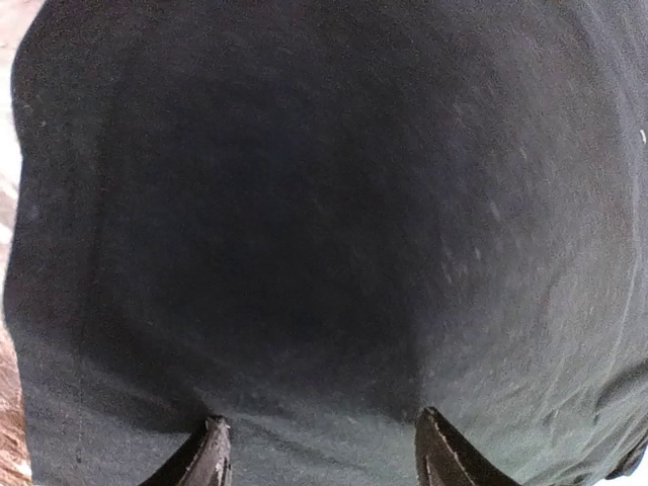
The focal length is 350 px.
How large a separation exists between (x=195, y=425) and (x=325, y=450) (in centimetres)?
4.6

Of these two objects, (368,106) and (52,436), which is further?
(52,436)

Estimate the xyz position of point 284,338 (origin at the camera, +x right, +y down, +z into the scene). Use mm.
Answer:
(-8, 23, 83)

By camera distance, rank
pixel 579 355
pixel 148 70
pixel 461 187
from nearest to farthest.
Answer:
pixel 148 70, pixel 461 187, pixel 579 355

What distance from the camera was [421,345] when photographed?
9.4 cm

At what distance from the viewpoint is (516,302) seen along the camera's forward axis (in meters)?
0.10

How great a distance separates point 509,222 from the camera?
0.272 feet

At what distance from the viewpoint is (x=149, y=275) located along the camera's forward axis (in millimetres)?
70

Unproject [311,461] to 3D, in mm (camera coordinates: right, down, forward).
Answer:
(-1, 78, 108)

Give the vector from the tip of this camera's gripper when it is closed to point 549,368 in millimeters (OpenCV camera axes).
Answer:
(97, -2, 25)

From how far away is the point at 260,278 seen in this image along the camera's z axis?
0.07 meters

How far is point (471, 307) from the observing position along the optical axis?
0.09 m

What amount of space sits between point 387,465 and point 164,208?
0.13m

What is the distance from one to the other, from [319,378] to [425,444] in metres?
0.04

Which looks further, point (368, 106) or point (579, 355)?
point (579, 355)

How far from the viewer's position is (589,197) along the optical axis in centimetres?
8.6

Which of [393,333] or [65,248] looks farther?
[393,333]

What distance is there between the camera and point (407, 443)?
0.379ft

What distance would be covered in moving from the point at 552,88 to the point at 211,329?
10.6cm

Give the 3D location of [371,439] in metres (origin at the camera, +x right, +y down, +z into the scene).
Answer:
(0.020, 0.069, 0.109)

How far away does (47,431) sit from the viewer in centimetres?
8.5

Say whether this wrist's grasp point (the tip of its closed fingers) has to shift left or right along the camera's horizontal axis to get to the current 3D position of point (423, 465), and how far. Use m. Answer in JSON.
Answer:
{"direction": "right", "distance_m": 0.028}

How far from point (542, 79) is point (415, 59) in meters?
0.04

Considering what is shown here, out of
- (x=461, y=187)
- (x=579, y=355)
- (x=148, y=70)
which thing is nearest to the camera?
(x=148, y=70)

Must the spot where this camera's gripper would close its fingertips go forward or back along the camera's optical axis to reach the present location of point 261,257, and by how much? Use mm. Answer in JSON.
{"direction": "back", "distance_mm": 19}

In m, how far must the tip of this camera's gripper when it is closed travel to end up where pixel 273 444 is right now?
0.02

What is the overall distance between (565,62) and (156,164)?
0.10m
